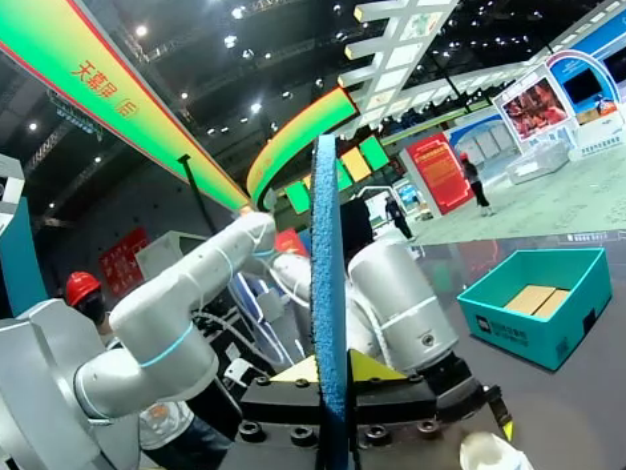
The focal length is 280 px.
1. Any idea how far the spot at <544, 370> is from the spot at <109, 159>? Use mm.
Estimated: 8259 mm.
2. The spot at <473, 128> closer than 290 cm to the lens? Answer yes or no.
No.
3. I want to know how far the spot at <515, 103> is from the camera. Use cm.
Roughly 527.9 cm from the viewpoint.
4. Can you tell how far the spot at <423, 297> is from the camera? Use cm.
Roughly 35.2 cm.
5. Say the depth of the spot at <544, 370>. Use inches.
The depth is 15.8 in.
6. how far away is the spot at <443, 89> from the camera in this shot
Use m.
It's roughly 7.887 m from the lens.
